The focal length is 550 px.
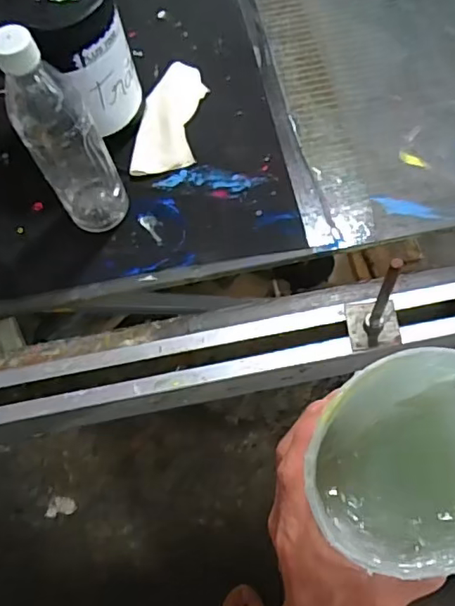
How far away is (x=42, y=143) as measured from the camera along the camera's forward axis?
46.9cm

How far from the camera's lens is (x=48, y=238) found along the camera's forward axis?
572mm

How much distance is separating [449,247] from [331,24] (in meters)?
0.836

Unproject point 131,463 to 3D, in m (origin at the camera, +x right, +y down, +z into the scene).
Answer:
(-0.213, 0.358, 1.210)

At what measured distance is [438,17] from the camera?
0.643 meters

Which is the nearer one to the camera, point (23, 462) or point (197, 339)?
point (197, 339)

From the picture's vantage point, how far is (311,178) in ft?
1.893

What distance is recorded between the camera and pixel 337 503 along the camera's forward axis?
29.6 cm

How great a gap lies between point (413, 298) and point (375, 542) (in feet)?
0.846

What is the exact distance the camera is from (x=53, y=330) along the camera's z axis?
1.117 m

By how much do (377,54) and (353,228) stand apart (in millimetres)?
224

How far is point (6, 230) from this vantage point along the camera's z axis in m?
0.574

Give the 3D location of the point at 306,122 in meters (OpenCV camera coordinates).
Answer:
(0.086, -0.194, 0.605)

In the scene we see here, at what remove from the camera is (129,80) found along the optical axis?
570mm

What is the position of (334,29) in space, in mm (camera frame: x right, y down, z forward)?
(124, -314, 651)

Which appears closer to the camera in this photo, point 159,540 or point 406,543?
point 406,543

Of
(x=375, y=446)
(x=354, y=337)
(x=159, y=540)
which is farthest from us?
(x=159, y=540)

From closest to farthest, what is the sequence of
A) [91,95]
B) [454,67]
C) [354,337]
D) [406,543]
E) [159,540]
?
[406,543] → [354,337] → [91,95] → [454,67] → [159,540]

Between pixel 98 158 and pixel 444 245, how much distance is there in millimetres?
1067

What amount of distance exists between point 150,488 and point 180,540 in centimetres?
13.4

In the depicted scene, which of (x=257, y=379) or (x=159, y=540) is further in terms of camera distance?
(x=159, y=540)

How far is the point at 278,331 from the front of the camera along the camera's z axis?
489mm

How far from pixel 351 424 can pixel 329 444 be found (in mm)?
17
